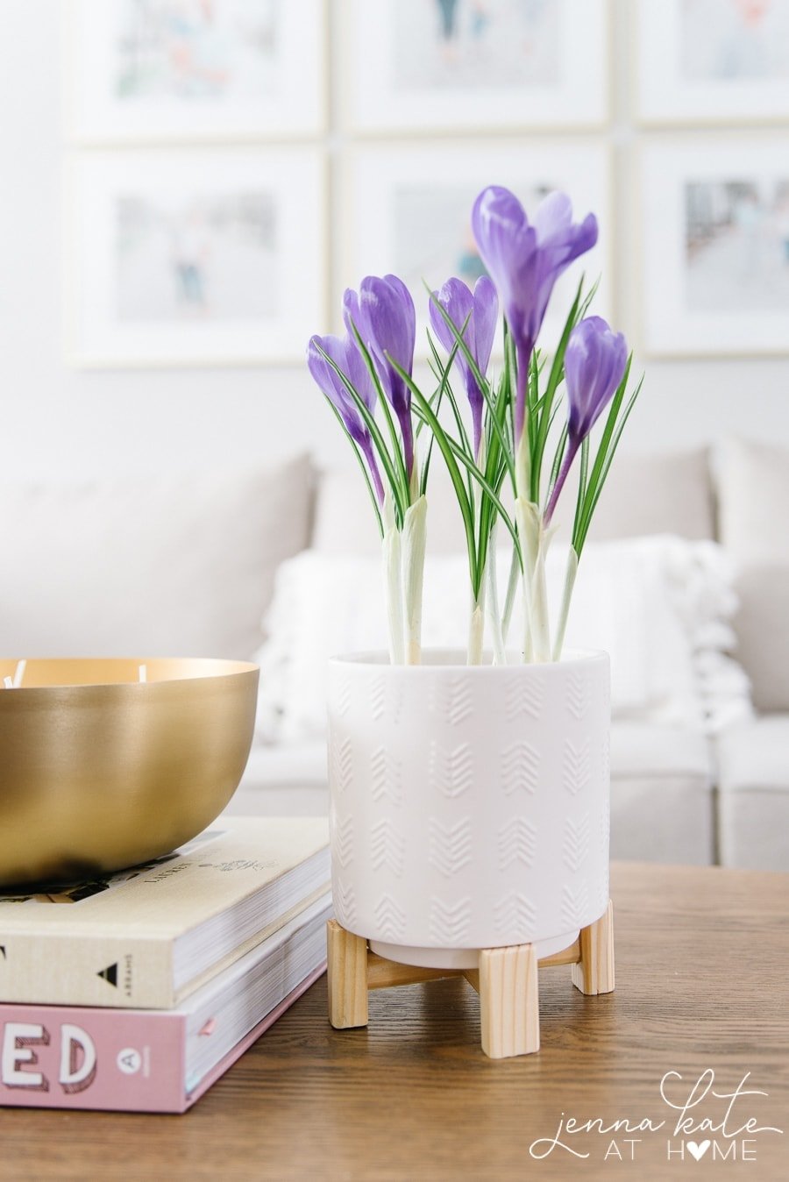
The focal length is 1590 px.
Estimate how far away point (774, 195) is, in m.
2.463
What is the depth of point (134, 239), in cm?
255.2
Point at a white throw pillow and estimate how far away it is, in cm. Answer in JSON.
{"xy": [604, 615], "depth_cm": 175.9}
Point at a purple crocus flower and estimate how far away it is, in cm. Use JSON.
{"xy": [528, 262], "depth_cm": 65.3}
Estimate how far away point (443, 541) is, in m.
2.027
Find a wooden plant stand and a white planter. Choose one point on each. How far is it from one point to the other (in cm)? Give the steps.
Wooden plant stand: at (488, 980), depth ≈ 69.4 cm
White planter: at (468, 802), depth ≈ 69.9 cm
Difference across the image ≈ 7.7 cm
Depth difference = 69.9 - 69.4 = 0.5 cm
Total distance = √(difference across the image² + depth difference²) = √(7.7² + 0.5²) = 7.7 cm
